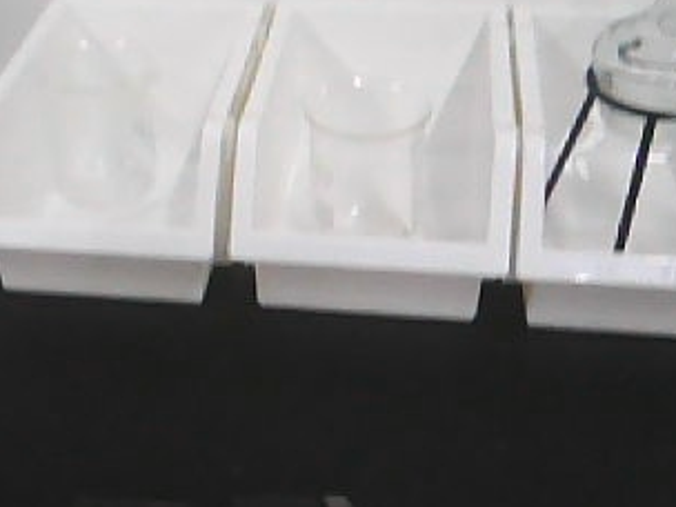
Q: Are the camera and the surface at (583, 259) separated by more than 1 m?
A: no
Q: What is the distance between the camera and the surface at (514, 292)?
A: 0.680 m
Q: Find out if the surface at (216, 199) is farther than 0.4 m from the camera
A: yes
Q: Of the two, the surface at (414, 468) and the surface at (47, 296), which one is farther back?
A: the surface at (47, 296)
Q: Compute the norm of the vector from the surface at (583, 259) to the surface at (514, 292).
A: 0.083 m
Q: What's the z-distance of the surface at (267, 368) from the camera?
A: 0.619 m
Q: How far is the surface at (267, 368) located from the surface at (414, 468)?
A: 0.106 m
